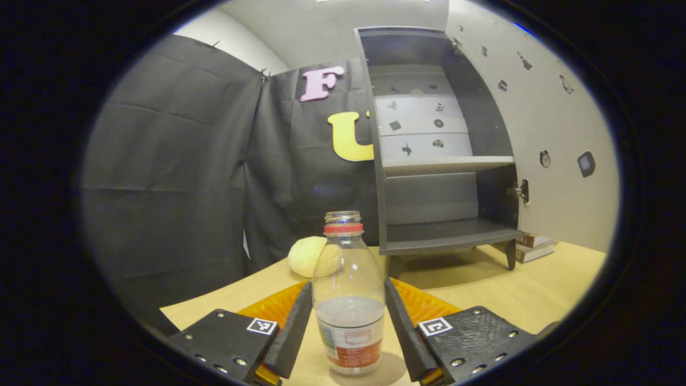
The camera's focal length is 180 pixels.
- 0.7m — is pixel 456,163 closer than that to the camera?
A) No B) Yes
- B
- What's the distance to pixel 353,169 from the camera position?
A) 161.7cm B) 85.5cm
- B
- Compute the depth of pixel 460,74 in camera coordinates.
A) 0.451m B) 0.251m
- A
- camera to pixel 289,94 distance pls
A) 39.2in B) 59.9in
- A
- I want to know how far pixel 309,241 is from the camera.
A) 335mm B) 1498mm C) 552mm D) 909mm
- C
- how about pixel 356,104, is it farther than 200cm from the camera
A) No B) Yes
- A
